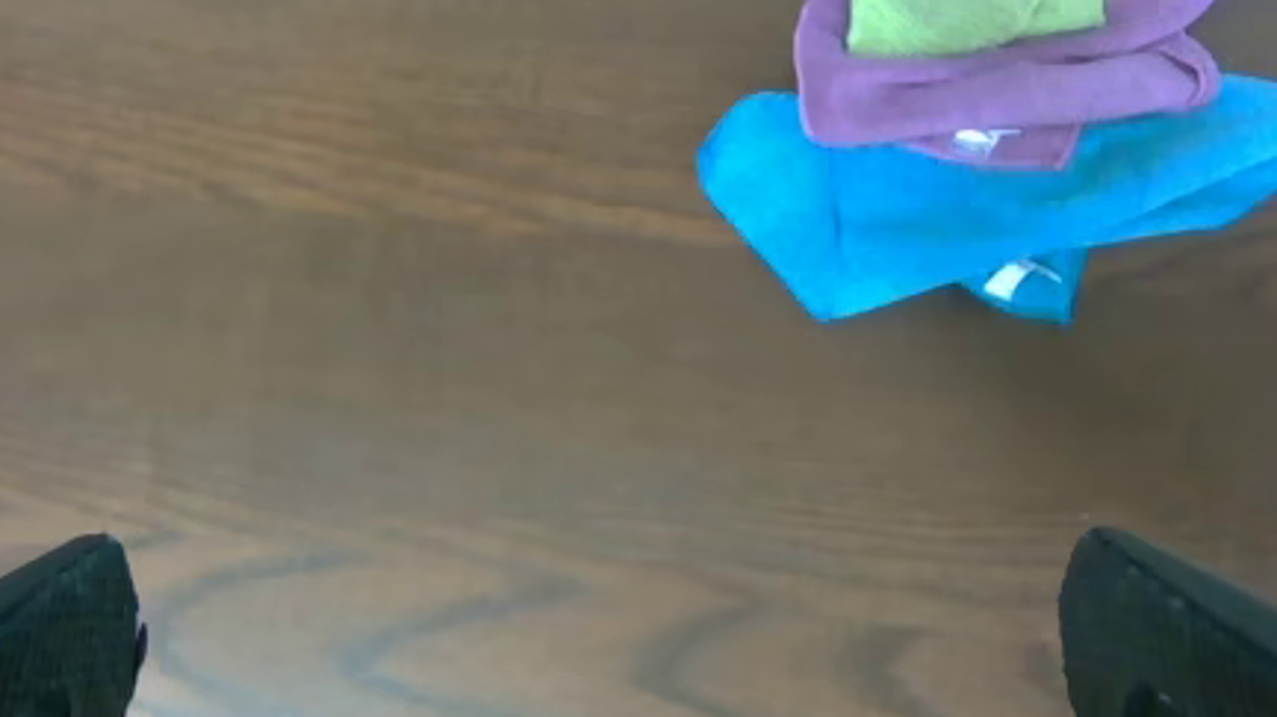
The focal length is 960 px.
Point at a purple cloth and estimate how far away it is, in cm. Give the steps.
Position in the image: (989, 107)
Opposite edges: (801, 79), (1217, 65)
Size in the image = √((1217 − 801)² + (79 − 65)²) = 416 px
Real size ≈ 22.4 cm
Distance from the camera = focal length × real size ÷ size in the image = 960 × 22.4 ÷ 416 = 51.7 cm
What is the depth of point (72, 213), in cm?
54.2
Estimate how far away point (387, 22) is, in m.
0.587
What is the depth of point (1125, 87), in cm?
49.6
